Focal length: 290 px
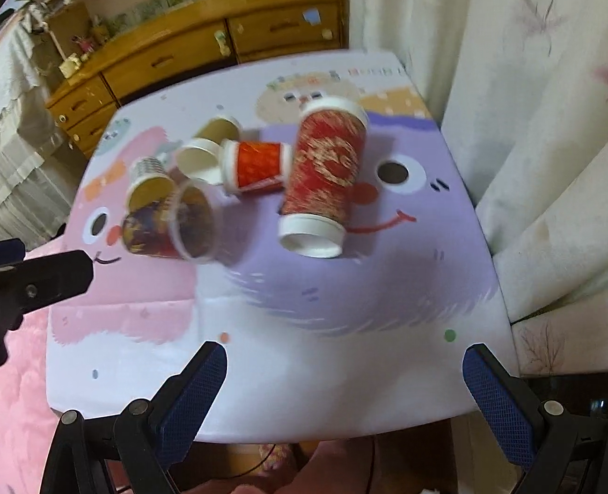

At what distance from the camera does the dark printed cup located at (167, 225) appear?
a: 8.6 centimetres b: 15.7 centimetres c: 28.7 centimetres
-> c
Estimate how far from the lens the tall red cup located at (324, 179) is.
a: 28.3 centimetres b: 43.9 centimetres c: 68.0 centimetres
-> a
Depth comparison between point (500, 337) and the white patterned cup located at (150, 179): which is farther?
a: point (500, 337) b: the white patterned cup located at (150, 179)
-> b
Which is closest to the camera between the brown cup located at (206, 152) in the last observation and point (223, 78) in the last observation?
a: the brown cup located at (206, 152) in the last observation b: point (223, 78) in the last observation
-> a
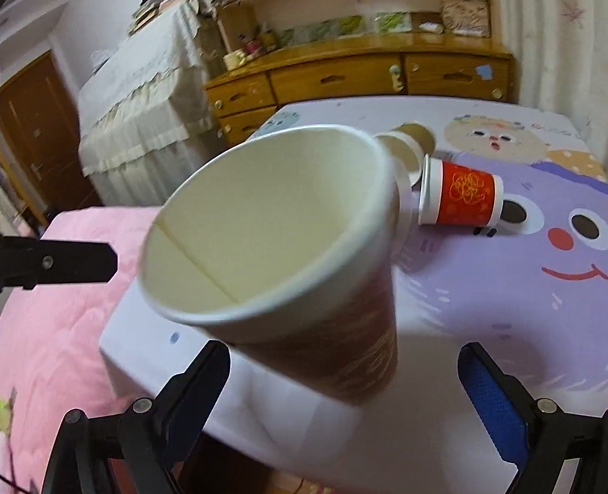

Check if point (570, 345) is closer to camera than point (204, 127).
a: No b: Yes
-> b
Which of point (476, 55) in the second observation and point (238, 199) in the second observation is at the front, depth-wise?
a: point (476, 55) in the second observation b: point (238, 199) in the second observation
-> b
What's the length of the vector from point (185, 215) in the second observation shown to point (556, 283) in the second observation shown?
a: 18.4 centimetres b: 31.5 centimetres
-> b
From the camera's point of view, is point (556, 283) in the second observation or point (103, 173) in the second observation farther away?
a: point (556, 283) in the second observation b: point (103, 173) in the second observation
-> b
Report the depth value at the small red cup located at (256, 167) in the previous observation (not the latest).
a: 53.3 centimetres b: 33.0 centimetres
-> b
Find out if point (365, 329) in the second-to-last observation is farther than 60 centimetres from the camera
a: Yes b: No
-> b
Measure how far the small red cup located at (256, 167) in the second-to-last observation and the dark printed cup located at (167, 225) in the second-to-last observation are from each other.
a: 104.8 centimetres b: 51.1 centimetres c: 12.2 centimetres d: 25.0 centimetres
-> c
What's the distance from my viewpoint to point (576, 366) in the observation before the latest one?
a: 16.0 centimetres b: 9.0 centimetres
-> a
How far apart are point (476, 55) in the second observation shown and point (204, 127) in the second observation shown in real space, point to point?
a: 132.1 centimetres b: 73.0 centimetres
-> a
